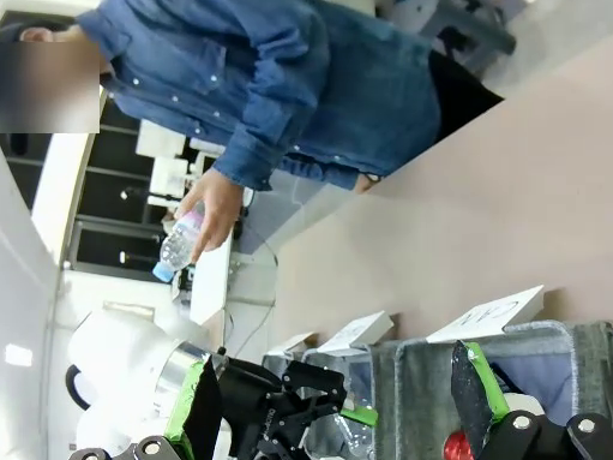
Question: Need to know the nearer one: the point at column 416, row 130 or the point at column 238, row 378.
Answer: point at column 238, row 378

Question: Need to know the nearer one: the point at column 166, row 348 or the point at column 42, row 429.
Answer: point at column 166, row 348

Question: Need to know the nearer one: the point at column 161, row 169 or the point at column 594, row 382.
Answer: point at column 594, row 382

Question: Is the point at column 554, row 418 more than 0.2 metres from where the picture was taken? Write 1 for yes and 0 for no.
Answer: 1

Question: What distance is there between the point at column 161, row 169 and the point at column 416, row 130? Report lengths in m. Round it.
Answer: 5.11

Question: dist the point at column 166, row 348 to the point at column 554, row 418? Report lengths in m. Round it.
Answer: 0.45

